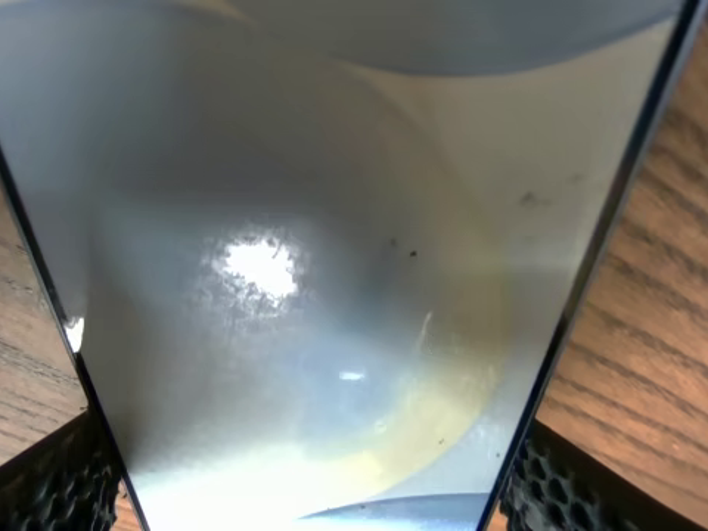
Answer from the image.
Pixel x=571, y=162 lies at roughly 64 mm from the camera.
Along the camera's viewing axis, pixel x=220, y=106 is 54 mm out.
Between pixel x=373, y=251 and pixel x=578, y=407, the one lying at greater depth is pixel x=578, y=407.
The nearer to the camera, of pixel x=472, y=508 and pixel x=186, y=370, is pixel x=186, y=370.
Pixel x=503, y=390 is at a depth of 81 mm.
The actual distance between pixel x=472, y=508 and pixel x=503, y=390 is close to 30 mm.
